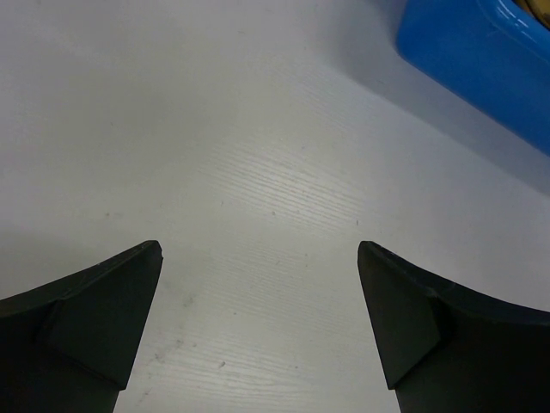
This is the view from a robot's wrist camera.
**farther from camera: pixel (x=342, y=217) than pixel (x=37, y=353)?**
yes

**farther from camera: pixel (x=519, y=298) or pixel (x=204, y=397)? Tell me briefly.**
Pixel (x=519, y=298) sits farther back.

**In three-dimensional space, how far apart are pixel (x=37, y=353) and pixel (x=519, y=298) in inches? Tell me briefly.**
My estimate is 19.7 in.

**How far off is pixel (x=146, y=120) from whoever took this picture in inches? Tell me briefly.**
Its depth is about 10.6 in.

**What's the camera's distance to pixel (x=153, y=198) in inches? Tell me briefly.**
I'd estimate 10.7 in.

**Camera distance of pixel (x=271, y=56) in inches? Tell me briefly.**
Its depth is about 11.9 in.

